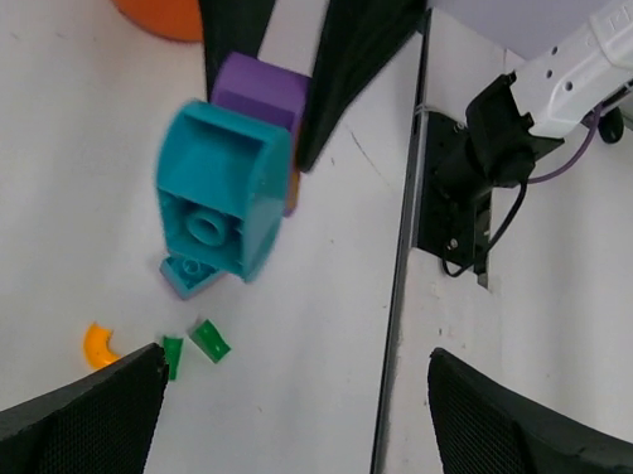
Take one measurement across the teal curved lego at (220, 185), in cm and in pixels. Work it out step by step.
True size ≈ 5.0 cm
Edges: (196, 259), (244, 116)
Size in the image = √((244 − 196)² + (259 − 116)²) = 151 px
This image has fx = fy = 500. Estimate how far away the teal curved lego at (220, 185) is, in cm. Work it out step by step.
Distance from the camera = focal length × true size ÷ size in the image = 500 × 5.0 ÷ 151 = 16.6 cm
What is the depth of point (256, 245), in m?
0.171
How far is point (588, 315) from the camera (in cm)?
63.3
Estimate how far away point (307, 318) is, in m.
0.456
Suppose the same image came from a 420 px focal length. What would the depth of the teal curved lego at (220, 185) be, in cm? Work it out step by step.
Distance from the camera = focal length × true size ÷ size in the image = 420 × 5.0 ÷ 151 = 13.9 cm
